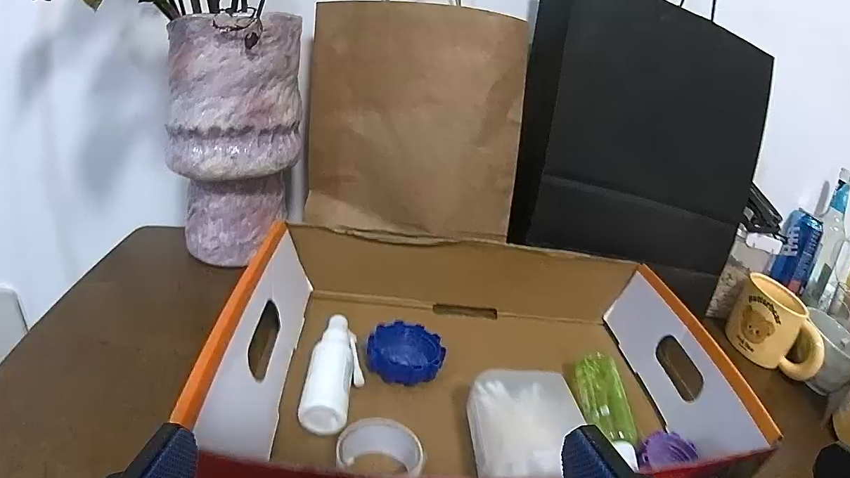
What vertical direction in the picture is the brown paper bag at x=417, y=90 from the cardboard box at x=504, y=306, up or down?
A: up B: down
A

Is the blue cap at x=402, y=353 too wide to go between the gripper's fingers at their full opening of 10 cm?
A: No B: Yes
A

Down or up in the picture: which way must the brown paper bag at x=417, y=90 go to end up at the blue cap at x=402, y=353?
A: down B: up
A

